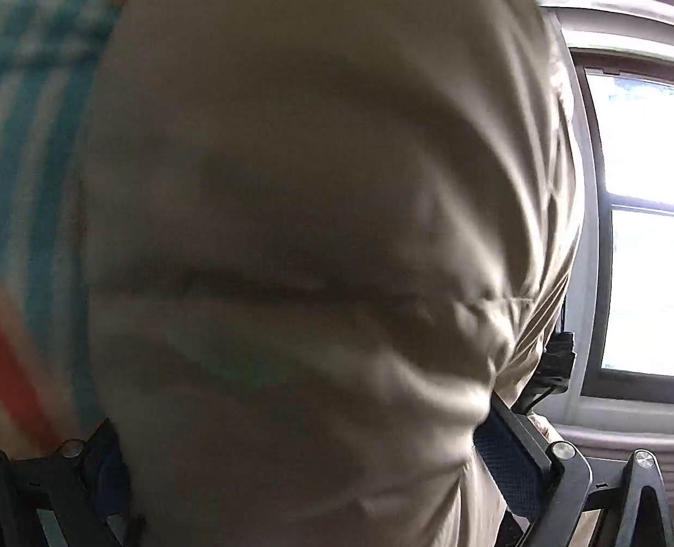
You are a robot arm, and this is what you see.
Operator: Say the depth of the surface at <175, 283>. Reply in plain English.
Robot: The depth of the surface at <175, 283> is 6.5 cm.
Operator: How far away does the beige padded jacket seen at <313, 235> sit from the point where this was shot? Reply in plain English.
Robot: In this image, the depth of the beige padded jacket seen at <313, 235> is roughly 6.1 cm.
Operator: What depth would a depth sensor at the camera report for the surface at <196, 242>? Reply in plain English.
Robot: In camera coordinates, the surface at <196, 242> has a depth of 6.2 cm.
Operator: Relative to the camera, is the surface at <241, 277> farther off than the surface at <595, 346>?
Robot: No.
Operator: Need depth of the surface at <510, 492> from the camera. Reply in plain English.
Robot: The range from the camera to the surface at <510, 492> is 7.1 cm.
